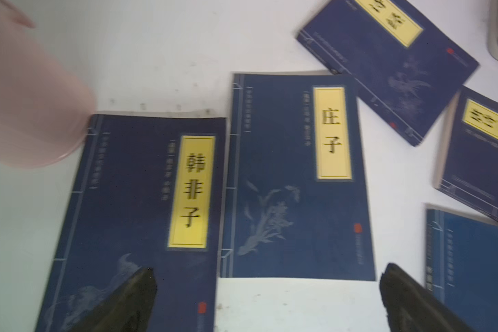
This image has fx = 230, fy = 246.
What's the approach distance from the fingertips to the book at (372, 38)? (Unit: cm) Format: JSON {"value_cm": 25.7}
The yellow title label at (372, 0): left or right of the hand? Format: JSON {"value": "right"}
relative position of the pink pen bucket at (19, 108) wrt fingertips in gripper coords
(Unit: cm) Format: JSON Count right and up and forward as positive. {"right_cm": -17.5, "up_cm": 4.0, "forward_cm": 9.1}
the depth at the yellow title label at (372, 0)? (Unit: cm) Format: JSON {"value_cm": 30.5}
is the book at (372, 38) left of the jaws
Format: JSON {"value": false}
